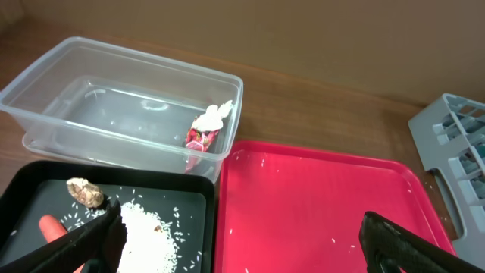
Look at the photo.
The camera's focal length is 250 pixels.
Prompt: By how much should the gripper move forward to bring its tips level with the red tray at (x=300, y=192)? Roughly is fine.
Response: roughly 0.28 meters

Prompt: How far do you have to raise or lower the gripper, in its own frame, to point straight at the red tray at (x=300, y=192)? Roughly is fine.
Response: down 0.21 meters

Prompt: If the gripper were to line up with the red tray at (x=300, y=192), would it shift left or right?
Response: right

